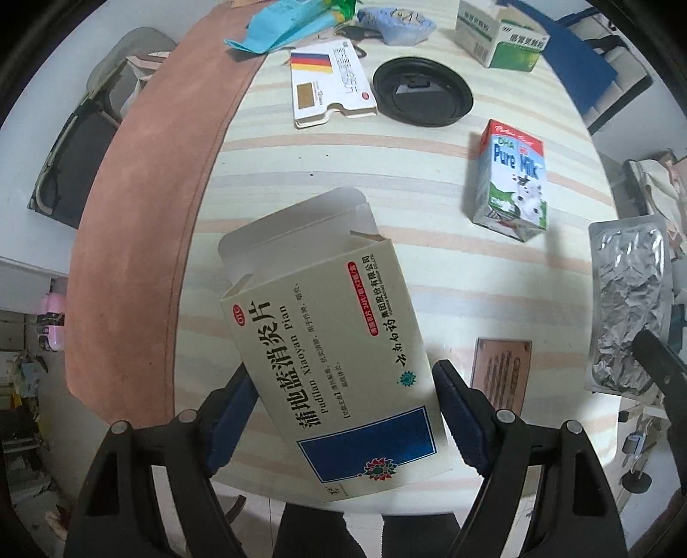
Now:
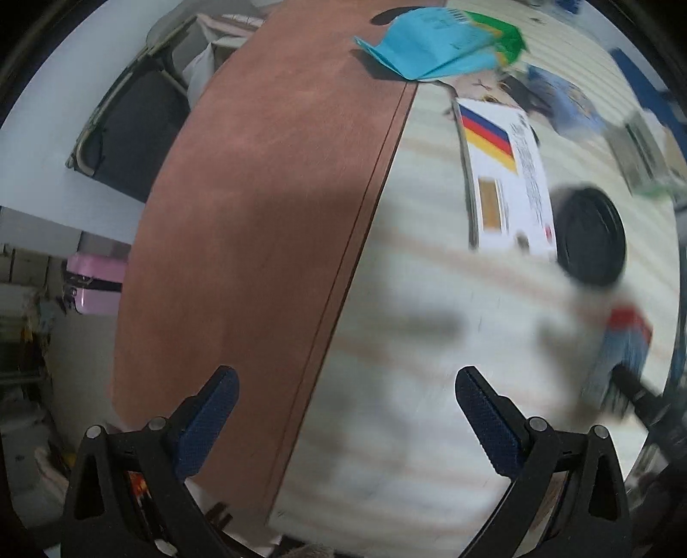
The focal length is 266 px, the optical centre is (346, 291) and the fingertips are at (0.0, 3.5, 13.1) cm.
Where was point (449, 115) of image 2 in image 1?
[287, 63]
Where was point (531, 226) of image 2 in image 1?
[345, 96]
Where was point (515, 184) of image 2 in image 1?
[330, 78]
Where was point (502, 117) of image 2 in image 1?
[327, 48]
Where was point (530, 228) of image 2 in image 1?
[344, 97]
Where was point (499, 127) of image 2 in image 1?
[322, 54]
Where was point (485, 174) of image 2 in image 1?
[303, 82]
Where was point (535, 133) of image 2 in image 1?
[360, 49]
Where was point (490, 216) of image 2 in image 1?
[306, 101]
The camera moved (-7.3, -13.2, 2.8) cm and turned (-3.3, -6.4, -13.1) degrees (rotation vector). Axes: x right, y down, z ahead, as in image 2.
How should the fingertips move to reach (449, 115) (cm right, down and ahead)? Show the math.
In image 1: (287, 63)
Lens distortion: too large to triangulate
Estimated depth ~ 17.4 cm
Right of the camera ~ 8.6 cm
Down from the camera ~ -14.7 cm
From the fingertips = (right, down, depth) - fingertips = (8.6, -14.7, 17.4) - (0.0, 3.5, 13.1) = (8.6, -18.2, 4.3) cm
Would closing now pinch that exact spot? no
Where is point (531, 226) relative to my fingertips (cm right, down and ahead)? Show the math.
In image 1: (345, 96)
Lens distortion: too large to triangulate
Estimated depth ~ 15.4 cm
Right of the camera ~ 13.4 cm
Down from the camera ~ -4.7 cm
From the fingertips = (right, down, depth) - fingertips = (13.4, -4.7, 15.4) - (0.0, 3.5, 13.1) = (13.4, -8.2, 2.3) cm
Would closing now pinch that exact spot? no
